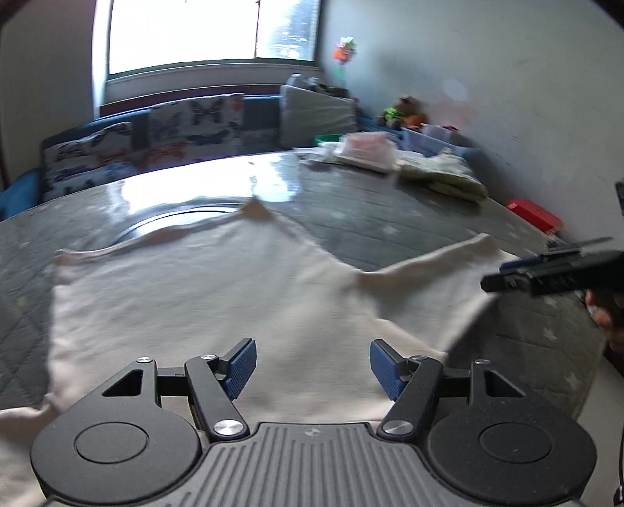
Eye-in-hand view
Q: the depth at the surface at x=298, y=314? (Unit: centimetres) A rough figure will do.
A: 23 centimetres
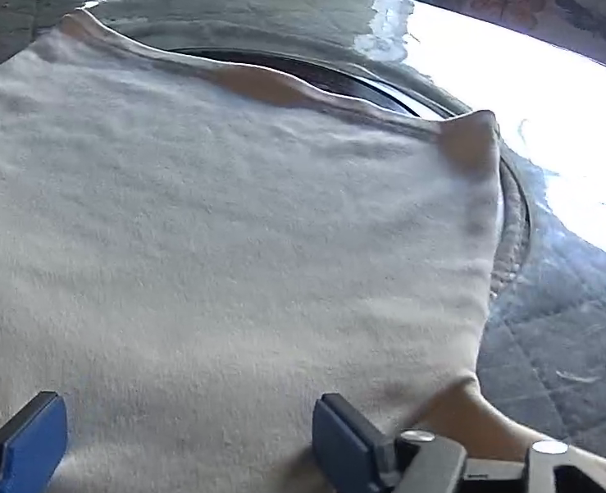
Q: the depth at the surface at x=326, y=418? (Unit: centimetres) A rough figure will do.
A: 13 centimetres
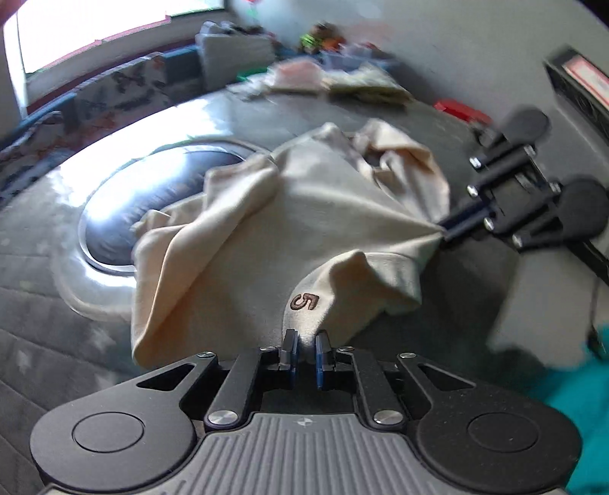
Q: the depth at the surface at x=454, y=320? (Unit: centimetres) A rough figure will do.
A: 20 centimetres
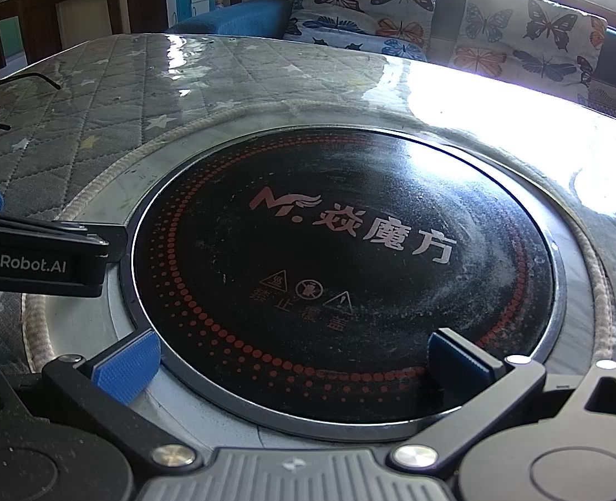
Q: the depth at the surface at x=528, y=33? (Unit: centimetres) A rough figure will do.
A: 128 centimetres
